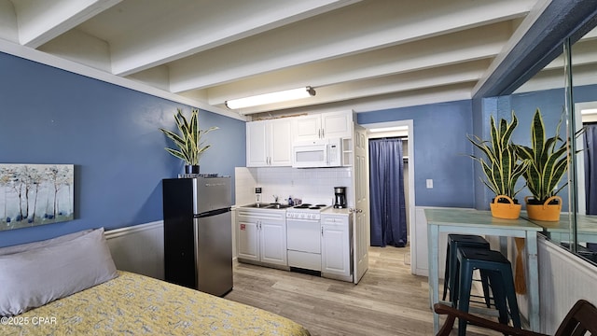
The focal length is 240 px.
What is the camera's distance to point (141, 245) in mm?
2541

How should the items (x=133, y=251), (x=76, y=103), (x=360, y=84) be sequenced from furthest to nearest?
1. (x=360, y=84)
2. (x=133, y=251)
3. (x=76, y=103)

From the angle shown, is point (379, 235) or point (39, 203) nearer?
point (39, 203)

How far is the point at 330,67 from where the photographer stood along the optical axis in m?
2.71

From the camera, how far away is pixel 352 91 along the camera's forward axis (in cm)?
328

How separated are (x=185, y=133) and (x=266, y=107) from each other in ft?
4.59

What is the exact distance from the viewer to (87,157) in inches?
84.3

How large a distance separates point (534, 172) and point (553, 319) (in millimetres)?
987

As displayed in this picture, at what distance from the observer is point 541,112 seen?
5.75ft

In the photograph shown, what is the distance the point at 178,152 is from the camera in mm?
2787

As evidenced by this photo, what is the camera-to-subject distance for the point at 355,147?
330cm

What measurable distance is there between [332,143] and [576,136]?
2251 millimetres

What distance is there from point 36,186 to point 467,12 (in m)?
3.41

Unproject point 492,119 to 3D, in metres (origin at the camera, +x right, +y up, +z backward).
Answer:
(1.63, 0.40, -1.99)

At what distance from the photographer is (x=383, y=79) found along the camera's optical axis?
3.06 m

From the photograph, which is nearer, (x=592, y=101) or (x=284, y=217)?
(x=592, y=101)

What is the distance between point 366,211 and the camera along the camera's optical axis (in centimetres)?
389

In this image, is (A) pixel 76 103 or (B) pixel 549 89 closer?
(B) pixel 549 89

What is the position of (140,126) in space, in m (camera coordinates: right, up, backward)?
(-1.72, 0.45, -2.57)

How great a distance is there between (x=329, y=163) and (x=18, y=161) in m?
2.96

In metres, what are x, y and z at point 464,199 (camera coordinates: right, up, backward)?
(2.22, -0.42, -3.18)

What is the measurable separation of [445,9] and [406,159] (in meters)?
3.56

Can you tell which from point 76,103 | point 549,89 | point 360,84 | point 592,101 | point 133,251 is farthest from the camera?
point 360,84
